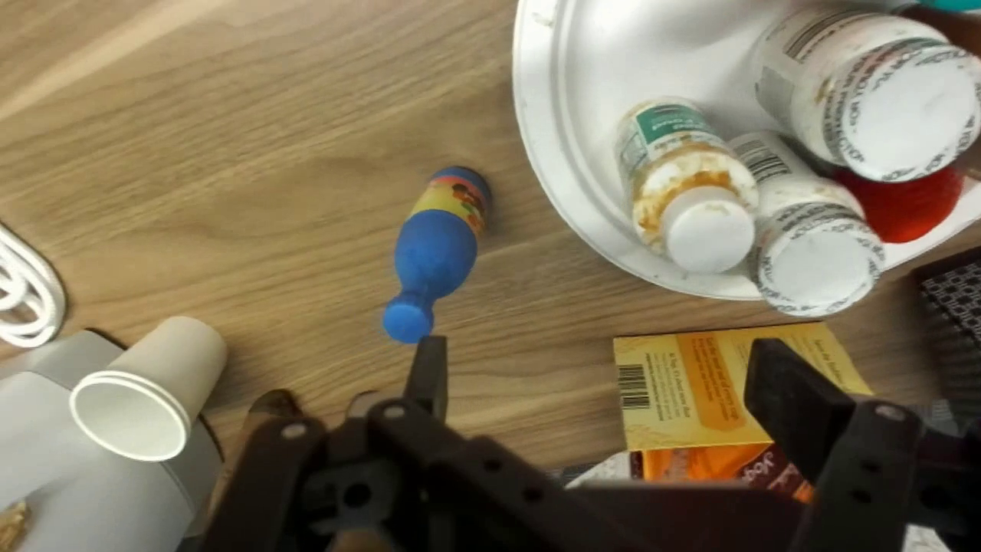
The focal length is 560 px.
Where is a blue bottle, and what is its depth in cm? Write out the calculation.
Pixel: (444, 225)
Edges: (397, 243), (471, 267)
Span in pixels = sqrt((471 - 397)^2 + (267 - 243)^2) = 78 px
Actual span: about 3.0 cm
Depth = focal length * actual span / span in pixels = 560 * 3.0 / 78 = 21.5 cm
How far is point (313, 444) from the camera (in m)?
0.103
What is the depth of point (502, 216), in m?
0.284
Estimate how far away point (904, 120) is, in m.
0.161
